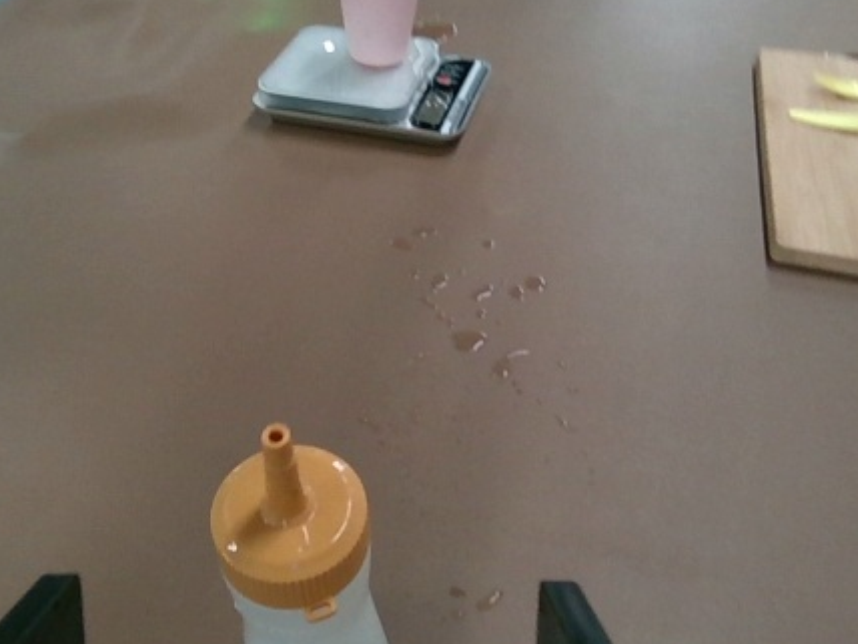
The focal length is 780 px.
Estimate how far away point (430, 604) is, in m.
0.40
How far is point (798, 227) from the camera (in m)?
0.58
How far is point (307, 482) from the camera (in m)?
0.26
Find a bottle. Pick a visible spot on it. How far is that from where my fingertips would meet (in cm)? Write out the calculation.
Where the fingertips would meet: pixel (316, 595), depth: about 16.4 cm
Bottle: pixel (303, 634), depth: about 27.1 cm
Forward = object depth - fingertip depth = 27.1 - 16.4 = 10.7 cm
Right of the fingertips: about -1.2 cm
Down from the fingertips: about 5.3 cm
Total distance = sqrt(forward^2 + right^2 + down^2) = sqrt(10.7^2 + (-1.2)^2 + 5.3^2) = 12.0 cm
